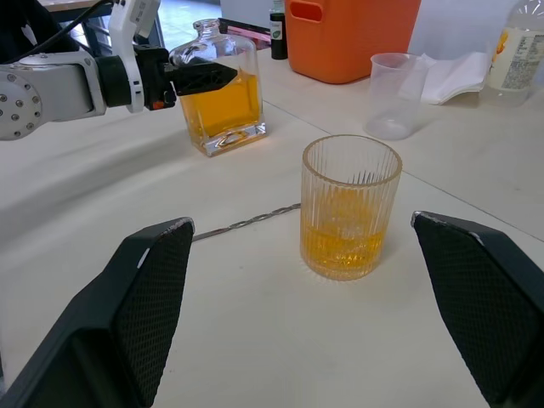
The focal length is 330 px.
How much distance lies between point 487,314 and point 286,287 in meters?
0.200

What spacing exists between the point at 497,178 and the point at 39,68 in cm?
46.3

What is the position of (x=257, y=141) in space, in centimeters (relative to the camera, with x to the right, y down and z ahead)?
(-2.0, -7.9, 44.6)

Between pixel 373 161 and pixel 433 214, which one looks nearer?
pixel 433 214

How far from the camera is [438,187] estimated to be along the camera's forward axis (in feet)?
1.172

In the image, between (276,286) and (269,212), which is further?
(269,212)

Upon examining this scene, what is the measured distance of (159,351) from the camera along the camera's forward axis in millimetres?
74

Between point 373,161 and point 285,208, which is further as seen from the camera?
point 285,208

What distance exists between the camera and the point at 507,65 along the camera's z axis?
0.481 metres

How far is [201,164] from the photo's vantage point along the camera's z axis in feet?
1.318

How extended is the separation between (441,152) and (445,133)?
2.30 inches

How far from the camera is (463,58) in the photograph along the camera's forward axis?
0.586 meters

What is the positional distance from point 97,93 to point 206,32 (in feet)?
0.448

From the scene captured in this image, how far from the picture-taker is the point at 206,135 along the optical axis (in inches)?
15.66

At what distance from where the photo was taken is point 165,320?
78 millimetres

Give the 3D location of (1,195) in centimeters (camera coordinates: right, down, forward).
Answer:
(-29.4, -0.6, 35.6)

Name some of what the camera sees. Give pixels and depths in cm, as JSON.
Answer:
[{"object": "square bottle", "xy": [220, 96], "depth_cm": 37.9}]

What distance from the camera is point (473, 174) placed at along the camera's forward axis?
0.374 meters
